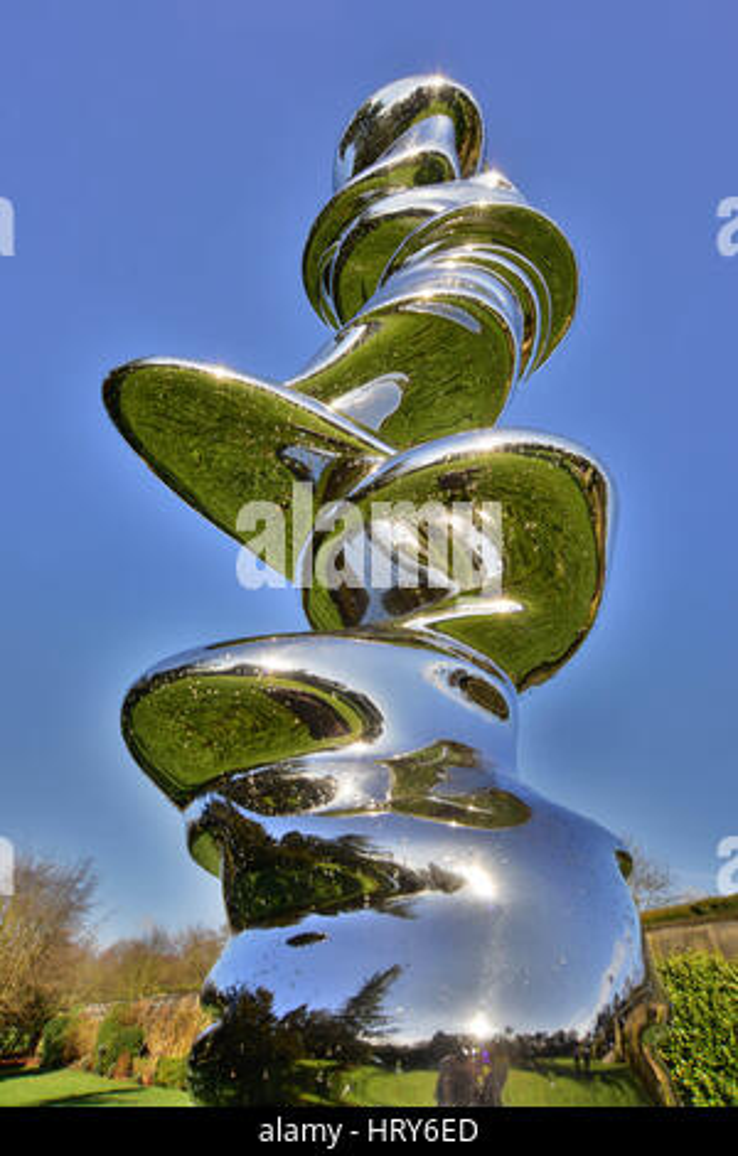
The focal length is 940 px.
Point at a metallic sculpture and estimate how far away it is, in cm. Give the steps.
Pixel: (394, 667)
Edge pixels: (394, 84), (394, 1103)
Apparent size = 1103 - 84 = 1019 px
True size ≈ 310.0 cm
Depth = focal length × true size / apparent size = 940 × 310.0 / 1019 = 286.0 cm
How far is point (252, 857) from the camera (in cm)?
254.2
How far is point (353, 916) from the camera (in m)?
2.30
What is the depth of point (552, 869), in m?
2.34
